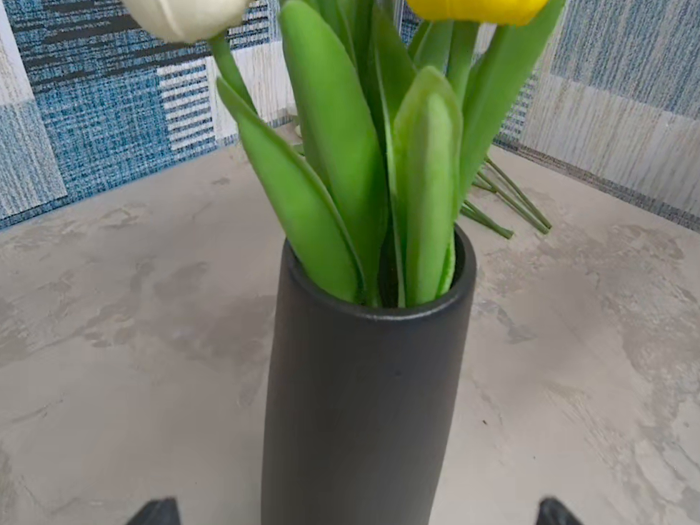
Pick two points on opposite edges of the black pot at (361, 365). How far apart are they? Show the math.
Real size ≈ 7.6 cm
Edges: (266, 409), (449, 431)
Size in pixels = √((449 − 266)² + (431 − 409)²) = 184 px
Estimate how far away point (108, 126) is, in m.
0.588
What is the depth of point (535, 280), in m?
0.505
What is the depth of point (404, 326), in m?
0.151
